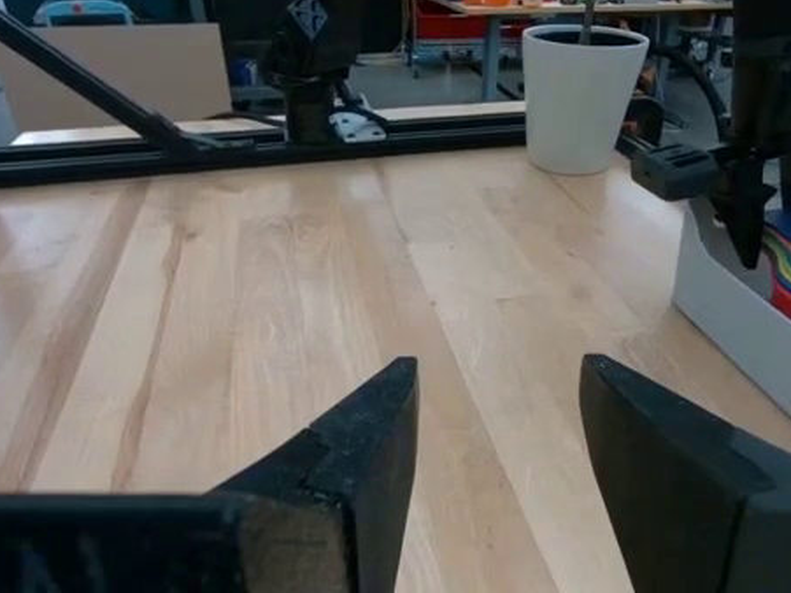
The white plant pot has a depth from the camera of 22.0 in.
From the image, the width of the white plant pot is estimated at 4.2 in.
